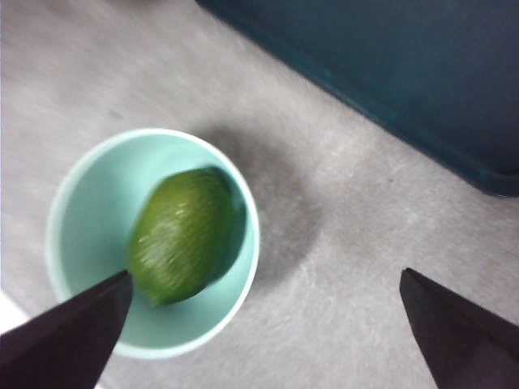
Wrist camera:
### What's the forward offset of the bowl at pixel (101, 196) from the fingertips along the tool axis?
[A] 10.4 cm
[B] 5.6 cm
[A] 10.4 cm

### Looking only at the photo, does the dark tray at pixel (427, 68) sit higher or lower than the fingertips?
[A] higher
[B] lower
[A] higher

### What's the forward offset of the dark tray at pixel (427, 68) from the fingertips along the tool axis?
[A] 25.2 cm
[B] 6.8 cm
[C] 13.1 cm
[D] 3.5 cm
[C] 13.1 cm

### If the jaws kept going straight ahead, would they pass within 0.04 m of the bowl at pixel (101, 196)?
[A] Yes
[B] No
[B] No

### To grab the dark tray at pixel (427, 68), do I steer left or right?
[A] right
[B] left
[A] right

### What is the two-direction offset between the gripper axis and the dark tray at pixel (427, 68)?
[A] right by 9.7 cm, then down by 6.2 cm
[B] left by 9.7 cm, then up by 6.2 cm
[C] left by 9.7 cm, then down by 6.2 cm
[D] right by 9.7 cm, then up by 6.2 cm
[D] right by 9.7 cm, then up by 6.2 cm

